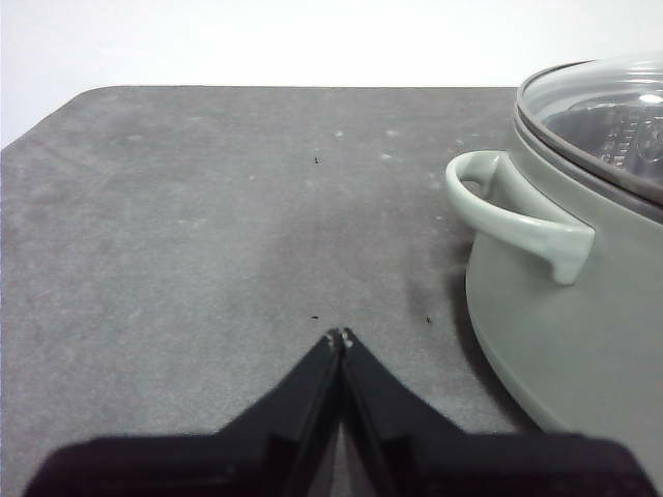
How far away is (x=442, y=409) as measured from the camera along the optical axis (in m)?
0.250

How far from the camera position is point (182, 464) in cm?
5.3

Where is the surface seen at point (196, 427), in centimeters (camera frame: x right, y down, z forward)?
(-7.2, 9.0, 23.9)

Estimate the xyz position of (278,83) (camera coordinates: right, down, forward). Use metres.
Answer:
(-0.095, -0.259, 0.734)

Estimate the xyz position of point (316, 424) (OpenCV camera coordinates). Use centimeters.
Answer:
(-0.4, 3.3, 8.8)

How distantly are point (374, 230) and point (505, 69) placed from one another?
0.498 m

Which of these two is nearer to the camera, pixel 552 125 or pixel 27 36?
pixel 552 125

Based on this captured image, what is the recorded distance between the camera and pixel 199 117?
616 mm

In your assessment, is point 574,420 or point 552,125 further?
point 552,125

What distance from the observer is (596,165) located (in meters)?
0.167

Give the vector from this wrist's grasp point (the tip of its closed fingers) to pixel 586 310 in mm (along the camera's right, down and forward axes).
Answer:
(93, -4, 46)

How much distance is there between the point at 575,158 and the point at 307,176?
0.327 m

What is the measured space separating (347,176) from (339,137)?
4.25 inches

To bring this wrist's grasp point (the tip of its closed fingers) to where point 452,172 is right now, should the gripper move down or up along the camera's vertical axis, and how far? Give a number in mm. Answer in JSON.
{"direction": "up", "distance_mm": 60}

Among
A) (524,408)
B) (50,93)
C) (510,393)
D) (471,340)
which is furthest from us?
(50,93)

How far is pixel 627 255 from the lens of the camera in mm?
160

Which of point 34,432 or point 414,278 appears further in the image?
point 414,278

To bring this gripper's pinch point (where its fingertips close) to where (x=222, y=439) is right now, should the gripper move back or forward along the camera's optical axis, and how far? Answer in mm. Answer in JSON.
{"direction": "back", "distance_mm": 76}

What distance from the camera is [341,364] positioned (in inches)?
4.27

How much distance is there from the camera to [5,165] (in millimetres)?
484

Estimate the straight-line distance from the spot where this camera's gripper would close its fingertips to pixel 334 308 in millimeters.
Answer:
182

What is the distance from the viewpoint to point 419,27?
0.699 meters

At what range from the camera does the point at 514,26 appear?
70.7 centimetres

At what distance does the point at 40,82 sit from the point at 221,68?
27.0cm

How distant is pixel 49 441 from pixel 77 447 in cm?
21.9

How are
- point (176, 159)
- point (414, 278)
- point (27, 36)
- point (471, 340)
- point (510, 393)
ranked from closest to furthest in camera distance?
1. point (510, 393)
2. point (471, 340)
3. point (414, 278)
4. point (176, 159)
5. point (27, 36)

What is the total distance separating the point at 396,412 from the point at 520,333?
150 mm
